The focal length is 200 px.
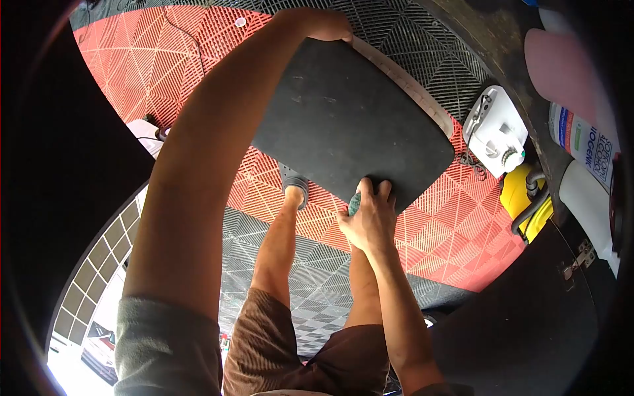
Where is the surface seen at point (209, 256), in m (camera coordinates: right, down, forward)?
(-0.075, 0.036, 0.125)

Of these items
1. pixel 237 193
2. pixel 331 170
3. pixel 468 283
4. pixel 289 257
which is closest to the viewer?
pixel 331 170

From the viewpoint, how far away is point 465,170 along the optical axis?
0.680m

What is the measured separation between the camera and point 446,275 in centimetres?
111.5

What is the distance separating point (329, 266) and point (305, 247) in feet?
0.697

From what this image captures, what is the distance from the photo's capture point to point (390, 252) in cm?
29.2

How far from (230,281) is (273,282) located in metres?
1.169

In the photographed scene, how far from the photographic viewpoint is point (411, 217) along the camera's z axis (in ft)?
2.762

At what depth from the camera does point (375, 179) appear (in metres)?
0.350

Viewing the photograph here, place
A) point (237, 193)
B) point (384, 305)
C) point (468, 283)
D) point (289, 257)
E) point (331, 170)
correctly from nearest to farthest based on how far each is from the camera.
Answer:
point (384, 305), point (331, 170), point (289, 257), point (237, 193), point (468, 283)

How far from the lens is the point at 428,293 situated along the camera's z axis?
4.137 feet

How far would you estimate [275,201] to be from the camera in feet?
2.802

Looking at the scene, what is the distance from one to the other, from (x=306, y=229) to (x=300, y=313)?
1085 mm

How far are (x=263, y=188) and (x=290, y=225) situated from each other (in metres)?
0.282

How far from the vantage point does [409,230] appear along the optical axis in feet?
2.926

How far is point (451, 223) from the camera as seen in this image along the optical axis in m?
0.853

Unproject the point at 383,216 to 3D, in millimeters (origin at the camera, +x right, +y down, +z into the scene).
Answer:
(109, 18, 315)

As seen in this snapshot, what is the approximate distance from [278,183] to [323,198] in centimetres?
19.6

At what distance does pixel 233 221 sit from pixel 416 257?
1.008 m

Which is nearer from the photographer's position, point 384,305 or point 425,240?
point 384,305

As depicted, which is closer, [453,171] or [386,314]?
[386,314]

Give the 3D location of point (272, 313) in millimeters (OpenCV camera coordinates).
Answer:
(-93, 229, 383)

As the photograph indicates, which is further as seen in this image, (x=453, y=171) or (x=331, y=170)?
(x=453, y=171)
